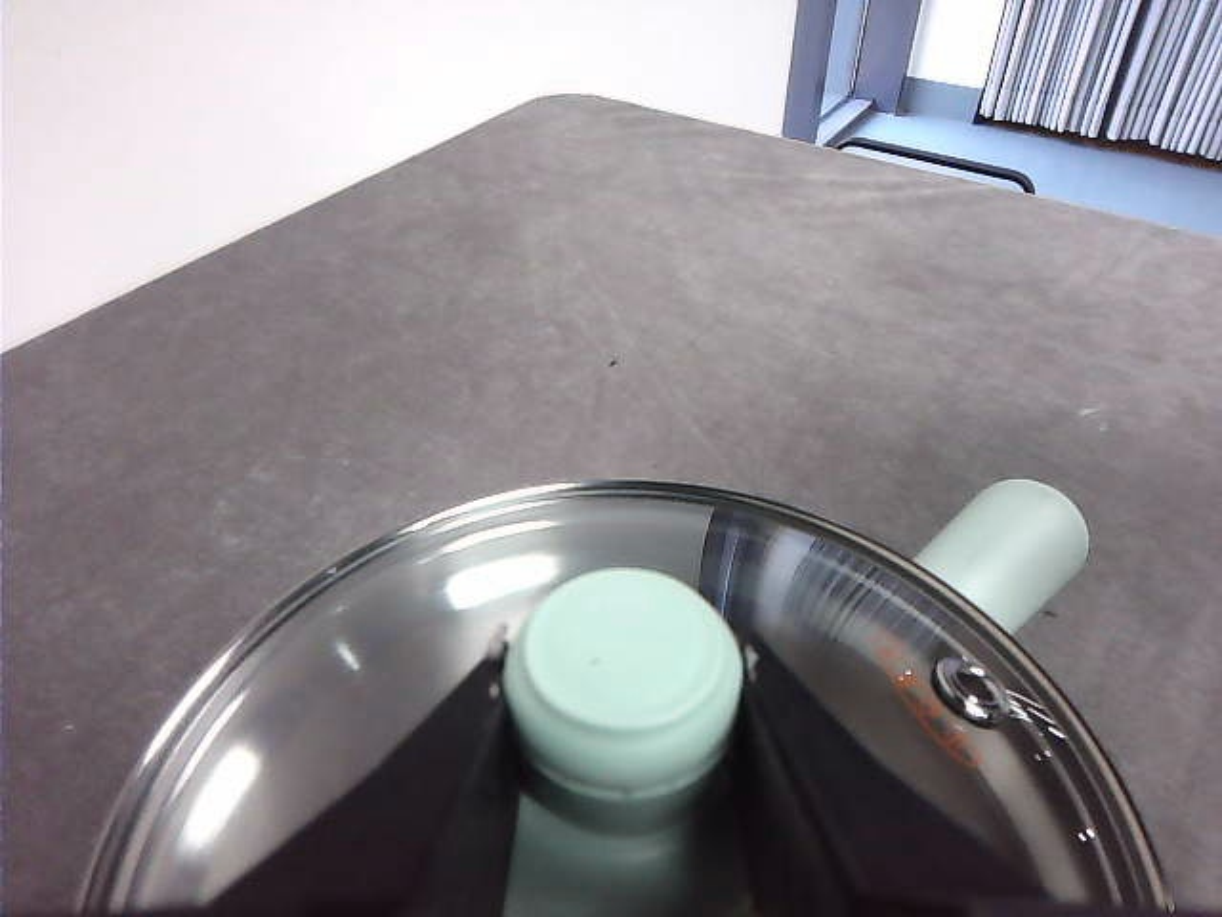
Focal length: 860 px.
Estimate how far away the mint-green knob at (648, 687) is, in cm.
10.0
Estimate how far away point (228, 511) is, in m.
0.390
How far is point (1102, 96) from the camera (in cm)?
280.5
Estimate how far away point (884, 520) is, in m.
0.398
